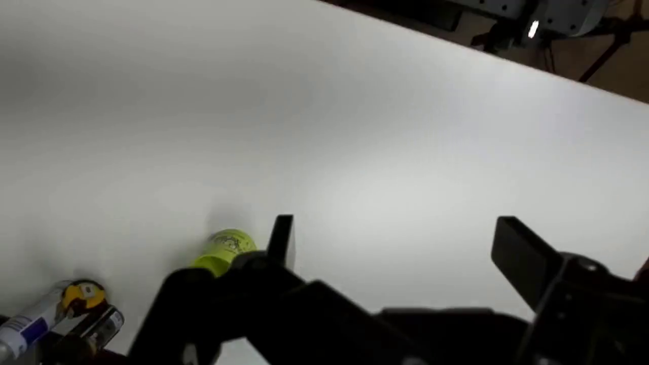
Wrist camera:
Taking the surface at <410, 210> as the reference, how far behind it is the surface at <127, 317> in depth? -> About 16.1 centimeters.
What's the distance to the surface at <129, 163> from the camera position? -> About 65.4 centimeters.
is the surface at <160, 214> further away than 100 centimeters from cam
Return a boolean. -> False
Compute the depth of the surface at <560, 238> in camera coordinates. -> About 60.7 centimeters.
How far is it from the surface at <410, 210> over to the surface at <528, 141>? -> About 20.5 centimeters.
